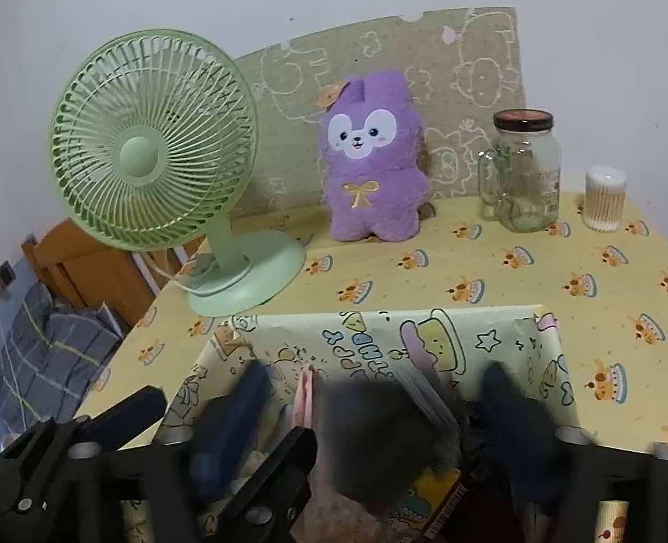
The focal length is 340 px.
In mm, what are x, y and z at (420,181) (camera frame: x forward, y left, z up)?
(403, -104, 111)

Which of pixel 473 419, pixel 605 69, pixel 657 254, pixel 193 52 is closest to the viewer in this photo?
pixel 473 419

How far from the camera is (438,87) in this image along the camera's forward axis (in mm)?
404

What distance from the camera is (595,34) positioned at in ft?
0.91

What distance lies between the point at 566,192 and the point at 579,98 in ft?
0.49

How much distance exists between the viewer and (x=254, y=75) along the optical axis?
1.493ft

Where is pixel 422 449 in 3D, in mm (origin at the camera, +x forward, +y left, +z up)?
(152, -42, -89)

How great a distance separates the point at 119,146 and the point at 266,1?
1.050 feet

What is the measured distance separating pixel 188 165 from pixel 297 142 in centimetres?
26.3

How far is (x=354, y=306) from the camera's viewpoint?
0.35m

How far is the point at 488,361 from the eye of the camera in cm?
17.3

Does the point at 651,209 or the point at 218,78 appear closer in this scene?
the point at 218,78

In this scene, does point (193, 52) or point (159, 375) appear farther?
point (159, 375)

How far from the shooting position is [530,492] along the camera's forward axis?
63mm

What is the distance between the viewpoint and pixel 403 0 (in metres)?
0.34

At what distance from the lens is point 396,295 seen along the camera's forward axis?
1.127 ft

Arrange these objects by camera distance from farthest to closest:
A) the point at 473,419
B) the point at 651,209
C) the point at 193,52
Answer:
the point at 651,209 > the point at 193,52 > the point at 473,419

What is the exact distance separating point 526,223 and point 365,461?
13.12 inches

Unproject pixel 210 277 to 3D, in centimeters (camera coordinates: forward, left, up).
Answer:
(42.9, 16.1, -0.7)

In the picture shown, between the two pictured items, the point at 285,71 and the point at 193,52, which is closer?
the point at 193,52

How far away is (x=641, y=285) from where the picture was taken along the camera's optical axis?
0.24 m

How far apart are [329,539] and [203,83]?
33.0 centimetres

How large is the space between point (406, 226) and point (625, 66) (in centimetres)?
41.2
